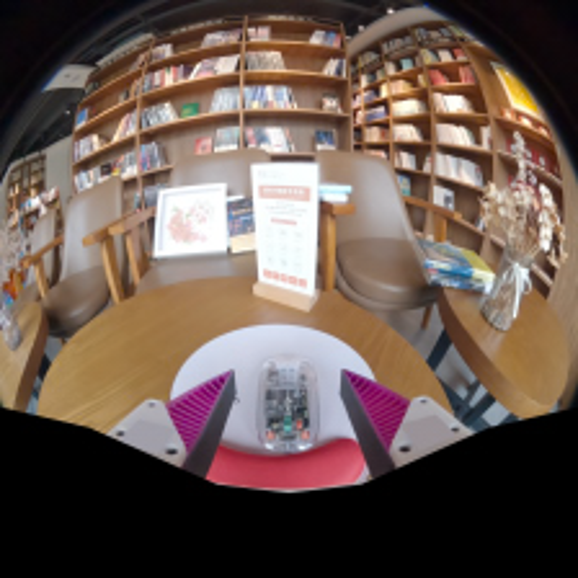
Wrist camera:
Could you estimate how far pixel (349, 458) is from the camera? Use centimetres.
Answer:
Looks like 15 cm.
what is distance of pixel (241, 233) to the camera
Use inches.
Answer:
The camera is 32 in from pixel (241, 233).
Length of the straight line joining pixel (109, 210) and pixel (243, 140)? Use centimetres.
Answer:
117 cm or so.
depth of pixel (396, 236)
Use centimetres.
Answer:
Maybe 101 cm.
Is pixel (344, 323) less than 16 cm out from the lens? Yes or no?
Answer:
No
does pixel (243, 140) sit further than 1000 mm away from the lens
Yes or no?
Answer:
Yes
